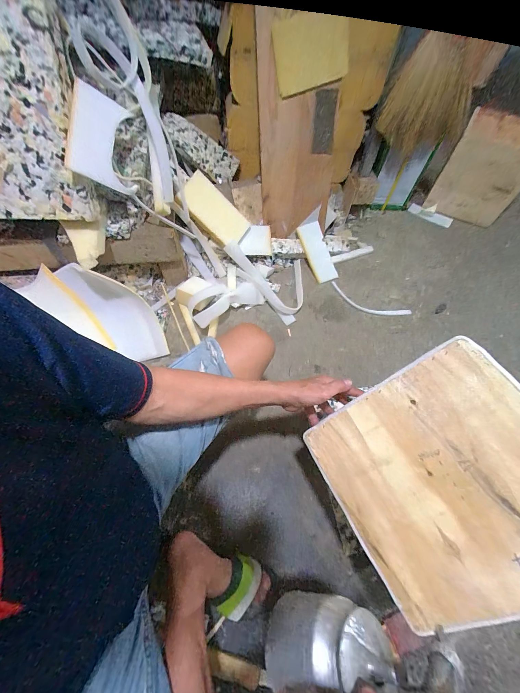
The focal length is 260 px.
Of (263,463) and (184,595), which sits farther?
(263,463)

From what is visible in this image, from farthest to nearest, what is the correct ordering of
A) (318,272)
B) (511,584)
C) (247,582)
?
(318,272), (247,582), (511,584)

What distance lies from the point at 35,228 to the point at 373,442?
994 millimetres

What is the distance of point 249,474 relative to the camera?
2.221 ft

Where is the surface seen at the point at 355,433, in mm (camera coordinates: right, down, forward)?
(160, 146, 441)

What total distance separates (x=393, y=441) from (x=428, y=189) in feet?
4.83

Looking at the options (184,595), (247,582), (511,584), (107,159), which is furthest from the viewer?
(107,159)

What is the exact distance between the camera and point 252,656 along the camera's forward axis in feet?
1.69

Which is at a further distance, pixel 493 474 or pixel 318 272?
pixel 318 272

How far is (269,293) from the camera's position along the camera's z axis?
0.96m

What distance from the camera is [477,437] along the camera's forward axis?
0.35 metres

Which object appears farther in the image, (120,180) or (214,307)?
(214,307)

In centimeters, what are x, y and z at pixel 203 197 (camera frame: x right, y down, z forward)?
(-18.7, -49.9, 87.9)

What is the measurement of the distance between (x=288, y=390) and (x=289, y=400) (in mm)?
17

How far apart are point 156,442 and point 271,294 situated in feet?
2.19

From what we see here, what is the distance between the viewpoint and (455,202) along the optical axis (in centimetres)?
125.8

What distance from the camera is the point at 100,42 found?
25.57 inches

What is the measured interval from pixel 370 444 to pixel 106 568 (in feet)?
1.40

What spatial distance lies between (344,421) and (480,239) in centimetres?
127.9

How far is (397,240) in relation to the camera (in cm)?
120.0

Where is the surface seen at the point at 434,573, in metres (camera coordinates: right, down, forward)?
(0.241, 0.314, 0.364)

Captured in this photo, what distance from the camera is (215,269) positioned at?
0.98m

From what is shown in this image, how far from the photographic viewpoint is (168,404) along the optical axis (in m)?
0.38
